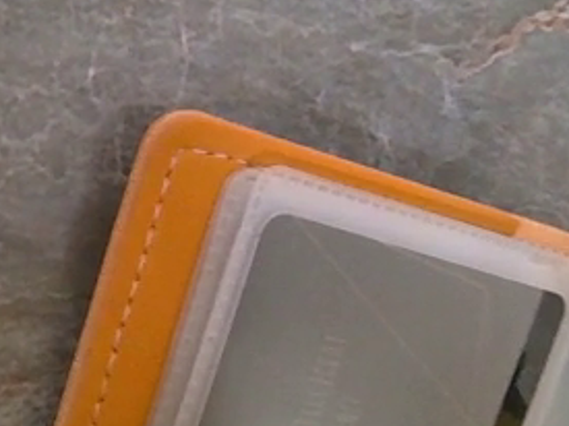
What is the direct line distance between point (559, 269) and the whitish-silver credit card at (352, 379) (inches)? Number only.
1.5
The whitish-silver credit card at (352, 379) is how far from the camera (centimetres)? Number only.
10.8
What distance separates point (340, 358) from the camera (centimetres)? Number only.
10.6
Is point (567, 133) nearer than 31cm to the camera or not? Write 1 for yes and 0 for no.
1
